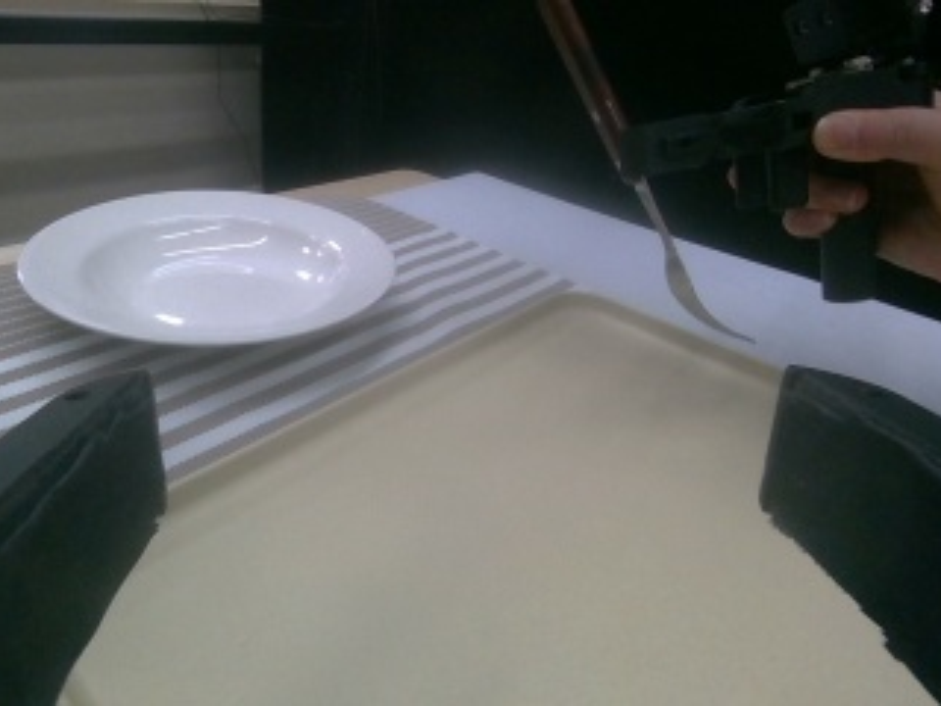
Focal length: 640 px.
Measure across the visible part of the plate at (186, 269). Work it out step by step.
Actual span ≈ 20.6 cm
Edge pixels: (19, 267), (392, 267)
Span in the image = 392 - 19 = 373 px
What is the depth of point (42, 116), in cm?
141.4
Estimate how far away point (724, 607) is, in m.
0.237
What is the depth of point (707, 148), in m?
0.288
